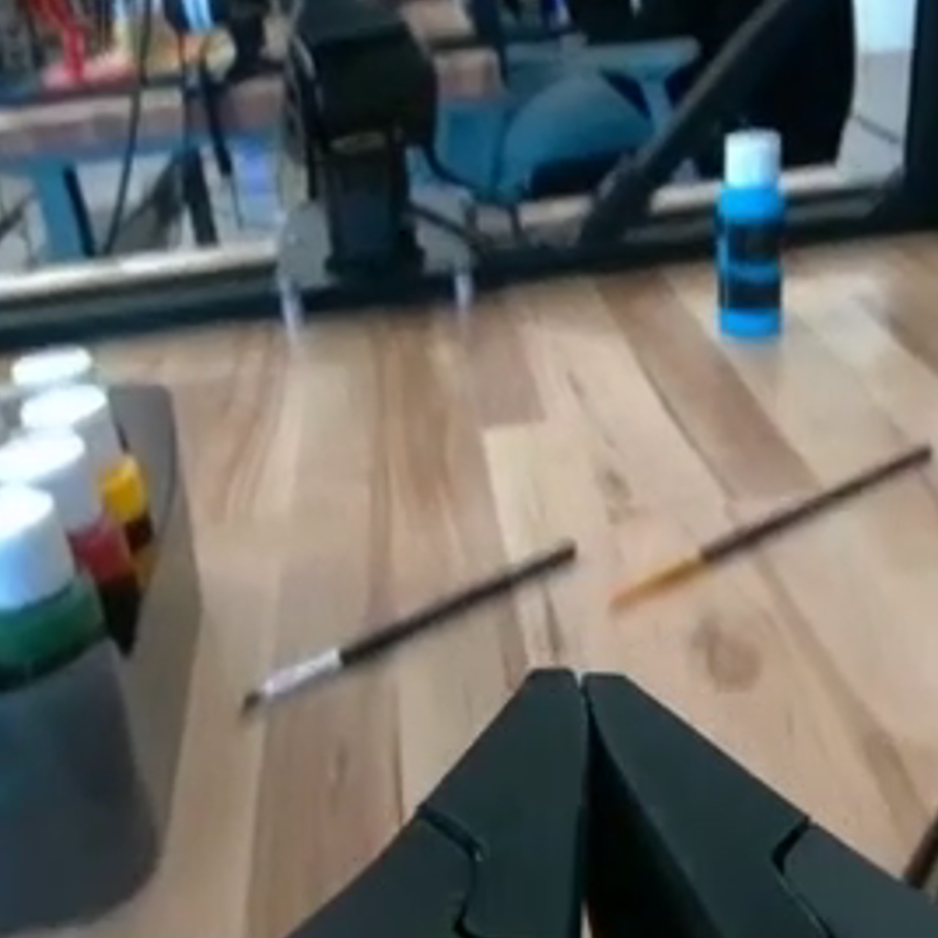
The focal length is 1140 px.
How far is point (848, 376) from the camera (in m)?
0.553
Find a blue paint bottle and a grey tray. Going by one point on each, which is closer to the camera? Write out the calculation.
Blue paint bottle: pixel (754, 204), depth ≈ 57.4 cm
Grey tray: pixel (29, 852), depth ≈ 28.6 cm
Compare the depths: 28.6 < 57.4
Closer to the camera: grey tray
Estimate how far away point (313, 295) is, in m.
0.710
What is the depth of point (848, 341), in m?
0.592
